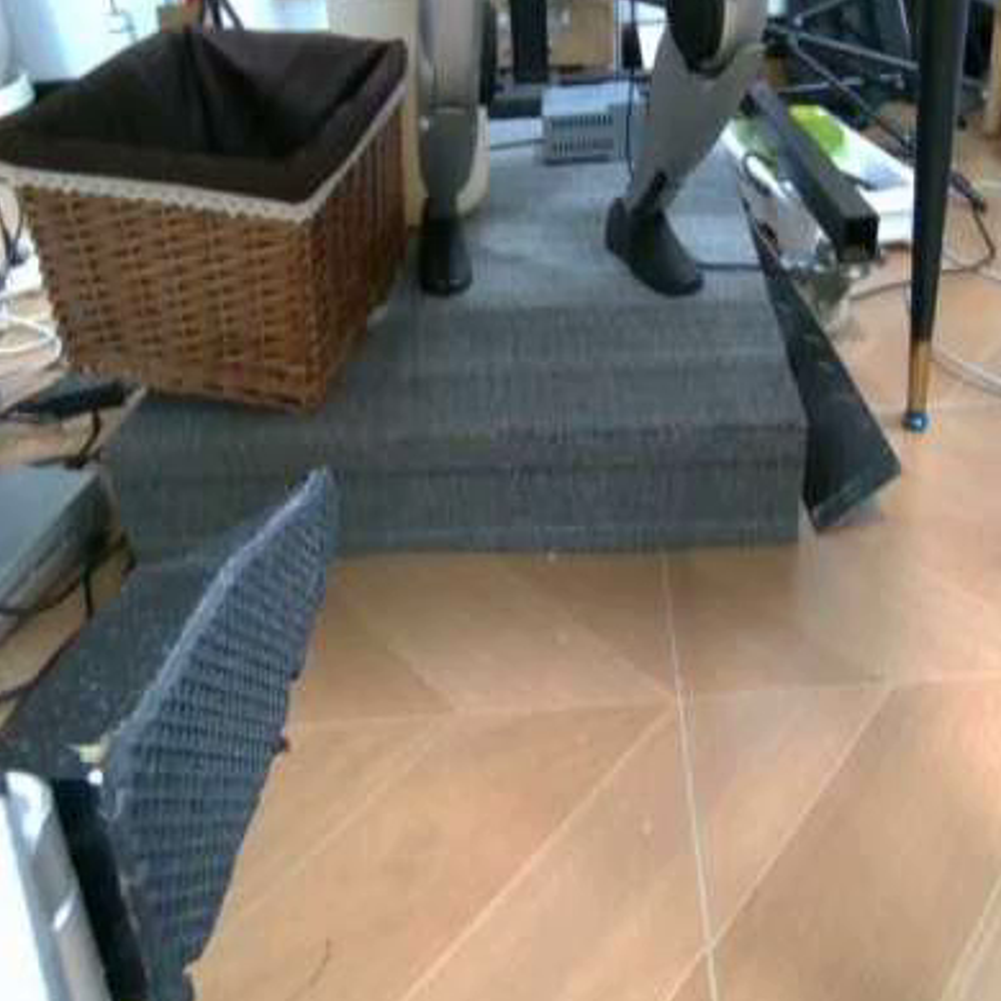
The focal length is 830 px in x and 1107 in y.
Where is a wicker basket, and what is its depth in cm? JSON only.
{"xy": [216, 204], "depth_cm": 81.8}
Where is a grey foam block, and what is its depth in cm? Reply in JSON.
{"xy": [488, 399], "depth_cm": 92.9}
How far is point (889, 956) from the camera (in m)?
0.591
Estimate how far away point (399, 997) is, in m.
0.586
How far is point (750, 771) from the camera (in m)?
0.708
